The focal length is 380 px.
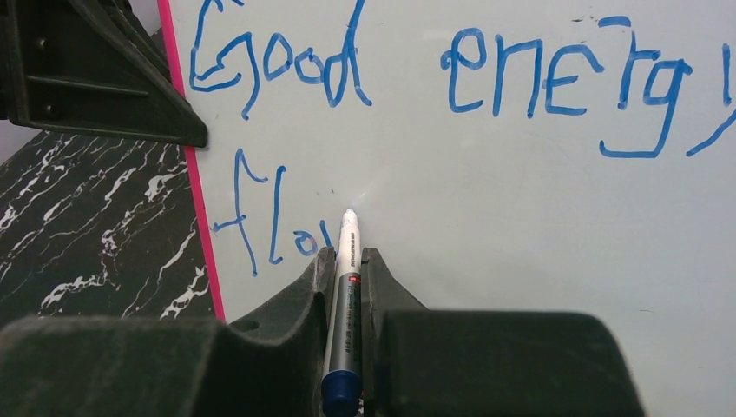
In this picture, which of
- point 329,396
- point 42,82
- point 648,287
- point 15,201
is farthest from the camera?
point 15,201

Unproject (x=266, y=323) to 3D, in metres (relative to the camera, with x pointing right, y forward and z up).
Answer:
(-0.020, 0.074, -0.022)

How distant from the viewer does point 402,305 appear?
87 mm

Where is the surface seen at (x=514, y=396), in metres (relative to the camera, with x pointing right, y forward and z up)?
(0.012, 0.030, -0.015)

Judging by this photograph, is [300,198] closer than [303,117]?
No

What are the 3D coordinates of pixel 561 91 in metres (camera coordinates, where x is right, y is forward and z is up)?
(0.089, 0.172, 0.056)

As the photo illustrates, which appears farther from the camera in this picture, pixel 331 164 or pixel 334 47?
pixel 331 164

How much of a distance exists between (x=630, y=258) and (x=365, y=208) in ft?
0.475

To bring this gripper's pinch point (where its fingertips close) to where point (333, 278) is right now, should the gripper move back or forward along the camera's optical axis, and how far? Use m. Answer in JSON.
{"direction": "back", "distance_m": 0.024}

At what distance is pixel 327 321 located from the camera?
10.8cm

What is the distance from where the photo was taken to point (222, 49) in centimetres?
18.9

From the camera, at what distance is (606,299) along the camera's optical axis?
208mm

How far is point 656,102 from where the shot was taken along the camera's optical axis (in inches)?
6.66

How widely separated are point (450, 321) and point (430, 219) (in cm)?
18.0

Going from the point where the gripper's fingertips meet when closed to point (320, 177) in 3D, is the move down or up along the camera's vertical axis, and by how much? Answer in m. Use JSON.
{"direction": "up", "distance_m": 0.037}

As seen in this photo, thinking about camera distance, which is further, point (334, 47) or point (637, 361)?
point (637, 361)

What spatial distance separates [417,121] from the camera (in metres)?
0.188

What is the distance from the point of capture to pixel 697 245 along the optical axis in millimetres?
191

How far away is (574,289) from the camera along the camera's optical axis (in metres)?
0.210

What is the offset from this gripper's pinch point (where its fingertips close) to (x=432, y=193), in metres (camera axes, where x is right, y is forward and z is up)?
(0.043, 0.056, 0.028)

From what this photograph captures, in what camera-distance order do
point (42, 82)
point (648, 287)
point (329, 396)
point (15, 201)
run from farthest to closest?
1. point (15, 201)
2. point (648, 287)
3. point (42, 82)
4. point (329, 396)

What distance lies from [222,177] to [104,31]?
8.8cm

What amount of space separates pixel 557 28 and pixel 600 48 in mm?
21

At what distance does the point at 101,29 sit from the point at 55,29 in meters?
0.022

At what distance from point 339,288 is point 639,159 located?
160 mm

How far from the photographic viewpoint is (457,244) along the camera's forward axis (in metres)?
0.215

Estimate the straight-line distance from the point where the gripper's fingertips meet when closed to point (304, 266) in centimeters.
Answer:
9.5
